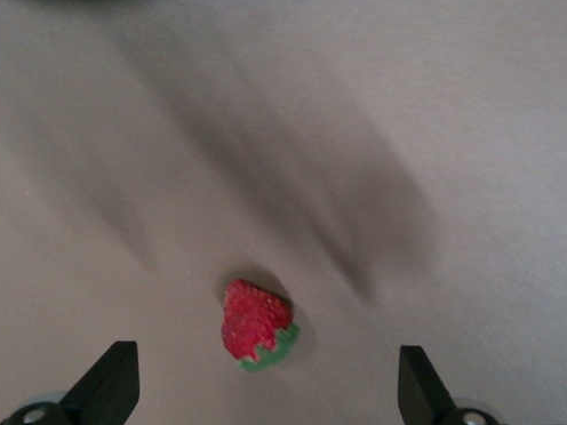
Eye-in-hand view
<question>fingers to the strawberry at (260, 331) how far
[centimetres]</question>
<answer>1.6 centimetres</answer>
